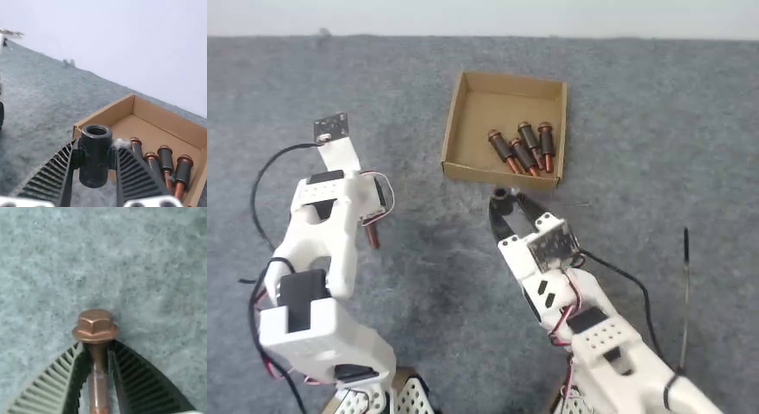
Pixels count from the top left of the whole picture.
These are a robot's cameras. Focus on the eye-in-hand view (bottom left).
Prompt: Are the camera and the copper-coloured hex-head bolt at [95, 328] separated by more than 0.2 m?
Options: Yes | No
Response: No

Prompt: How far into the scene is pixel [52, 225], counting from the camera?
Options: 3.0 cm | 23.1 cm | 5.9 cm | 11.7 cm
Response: 11.7 cm

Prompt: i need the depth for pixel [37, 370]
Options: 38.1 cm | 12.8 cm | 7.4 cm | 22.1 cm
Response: 12.8 cm

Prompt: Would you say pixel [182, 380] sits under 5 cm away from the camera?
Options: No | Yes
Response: No

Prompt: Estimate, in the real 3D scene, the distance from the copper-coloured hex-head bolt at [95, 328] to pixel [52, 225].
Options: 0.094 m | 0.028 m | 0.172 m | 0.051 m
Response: 0.051 m

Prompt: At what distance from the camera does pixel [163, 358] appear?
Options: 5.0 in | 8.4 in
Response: 5.0 in

